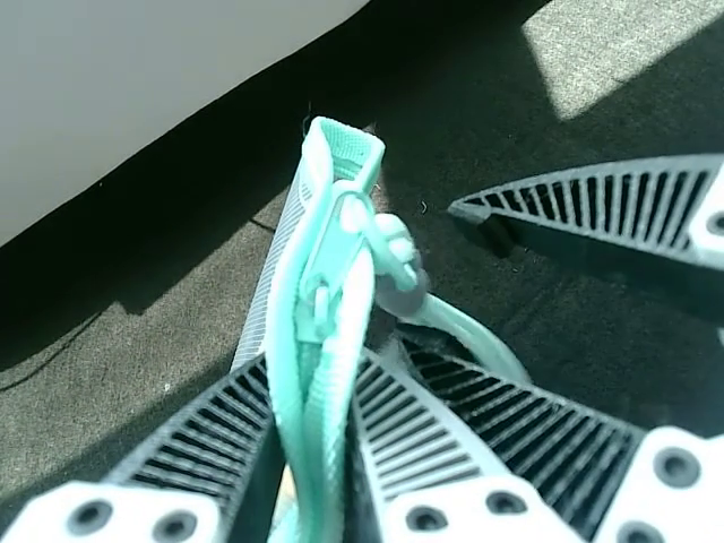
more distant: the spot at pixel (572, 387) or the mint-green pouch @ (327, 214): The spot at pixel (572, 387).
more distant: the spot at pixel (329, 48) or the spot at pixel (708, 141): The spot at pixel (329, 48).
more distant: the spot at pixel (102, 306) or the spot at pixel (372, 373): The spot at pixel (102, 306).
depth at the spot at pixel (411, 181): 26.2 centimetres.
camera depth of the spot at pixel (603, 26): 26.8 centimetres.
